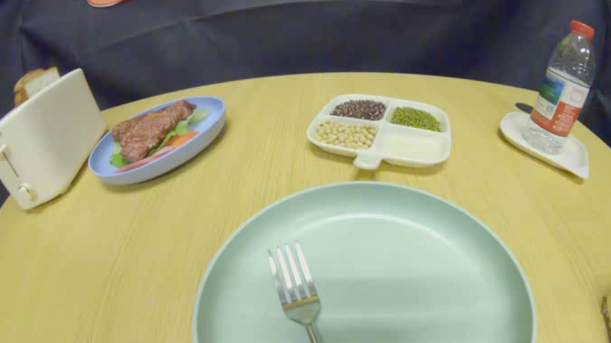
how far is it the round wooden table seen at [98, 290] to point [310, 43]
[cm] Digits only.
68.9
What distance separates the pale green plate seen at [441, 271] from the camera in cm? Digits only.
17.3
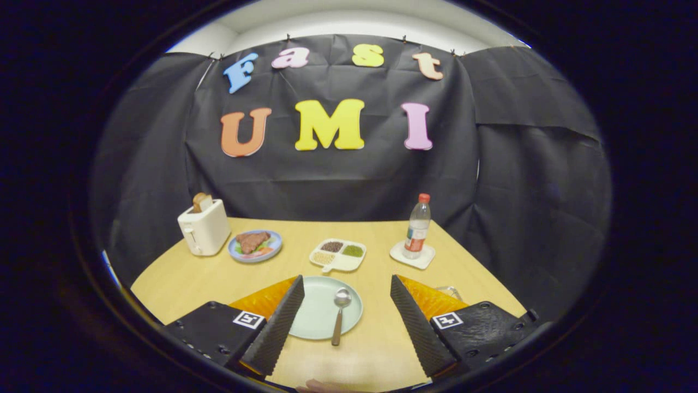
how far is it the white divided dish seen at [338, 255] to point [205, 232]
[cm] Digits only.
44.3
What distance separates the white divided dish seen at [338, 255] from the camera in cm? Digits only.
51.4
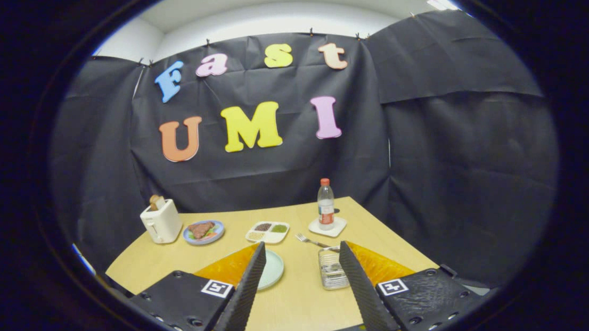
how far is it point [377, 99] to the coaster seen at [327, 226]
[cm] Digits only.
98.6
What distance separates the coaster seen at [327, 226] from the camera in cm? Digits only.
61.1
